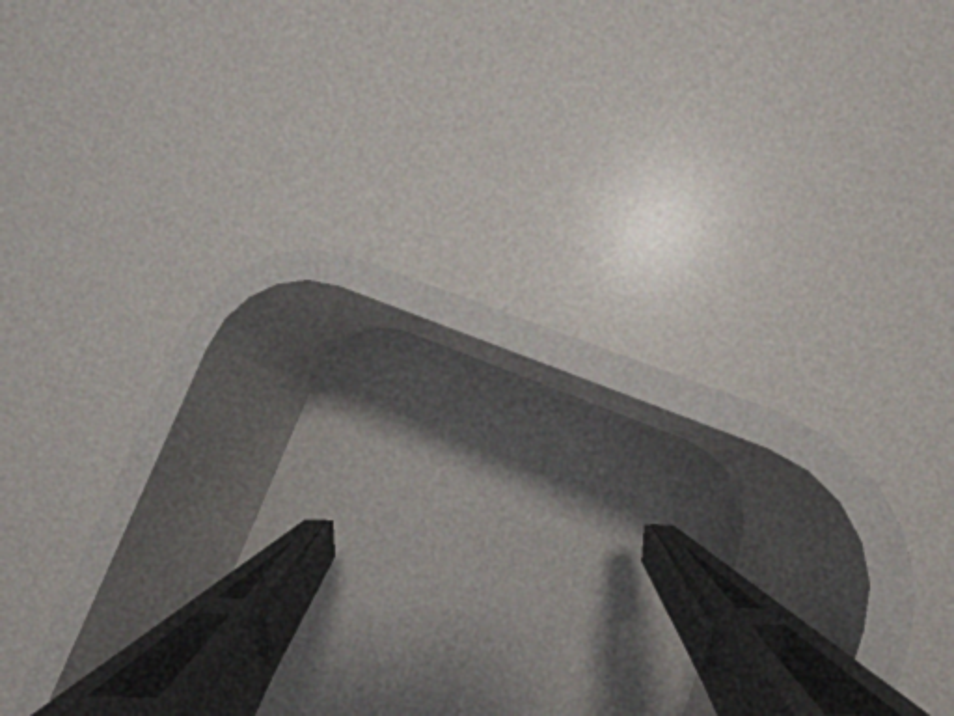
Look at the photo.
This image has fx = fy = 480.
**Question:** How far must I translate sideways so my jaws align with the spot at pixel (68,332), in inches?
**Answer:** 5.1 in to the left

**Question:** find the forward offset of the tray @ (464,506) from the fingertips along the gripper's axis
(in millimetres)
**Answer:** 22 mm

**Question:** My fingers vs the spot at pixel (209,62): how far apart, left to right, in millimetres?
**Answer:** 89 mm to the left

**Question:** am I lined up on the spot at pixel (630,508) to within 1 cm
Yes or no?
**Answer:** No

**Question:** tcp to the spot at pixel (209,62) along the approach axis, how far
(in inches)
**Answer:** 3.0 in

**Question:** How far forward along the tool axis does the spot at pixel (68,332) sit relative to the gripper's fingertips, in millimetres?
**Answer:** 53 mm

